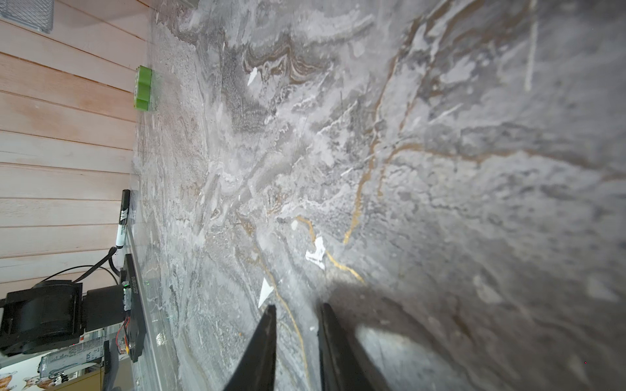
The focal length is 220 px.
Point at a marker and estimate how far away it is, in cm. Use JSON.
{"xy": [120, 240], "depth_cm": 54.0}
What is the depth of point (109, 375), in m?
0.586
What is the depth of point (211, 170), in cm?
19.4
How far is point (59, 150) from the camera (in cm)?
50.8
